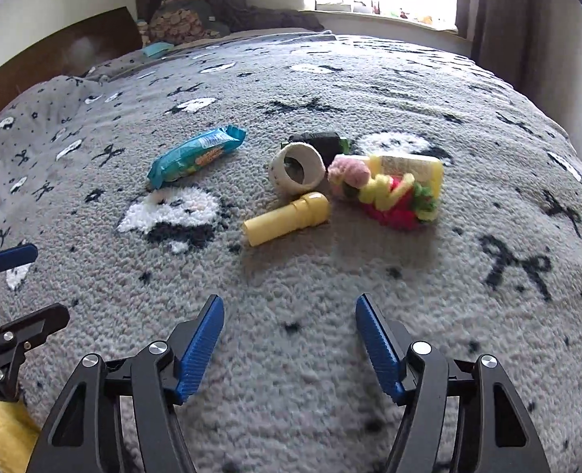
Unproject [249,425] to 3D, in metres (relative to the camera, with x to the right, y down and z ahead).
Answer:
(-0.018, 0.085, 0.088)

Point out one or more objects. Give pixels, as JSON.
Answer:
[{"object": "dark wooden headboard", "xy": [85, 36]}]

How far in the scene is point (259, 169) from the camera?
0.203 metres

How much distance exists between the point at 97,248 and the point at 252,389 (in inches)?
6.64

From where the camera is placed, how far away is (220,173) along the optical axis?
205 mm

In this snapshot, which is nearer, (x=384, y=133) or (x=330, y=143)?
(x=330, y=143)

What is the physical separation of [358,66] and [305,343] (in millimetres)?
491

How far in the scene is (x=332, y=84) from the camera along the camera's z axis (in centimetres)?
33.1

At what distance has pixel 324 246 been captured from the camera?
0.151 metres

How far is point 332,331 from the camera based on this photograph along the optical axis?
4.60 inches

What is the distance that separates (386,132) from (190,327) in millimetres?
244

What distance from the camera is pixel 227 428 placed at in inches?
3.39

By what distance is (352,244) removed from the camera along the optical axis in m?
0.150

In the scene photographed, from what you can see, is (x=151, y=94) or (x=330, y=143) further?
(x=151, y=94)

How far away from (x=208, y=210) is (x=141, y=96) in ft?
1.678

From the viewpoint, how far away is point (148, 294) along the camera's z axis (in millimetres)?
138

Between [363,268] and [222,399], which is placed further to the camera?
[363,268]

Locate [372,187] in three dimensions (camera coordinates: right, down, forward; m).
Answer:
(0.051, -0.031, 0.149)
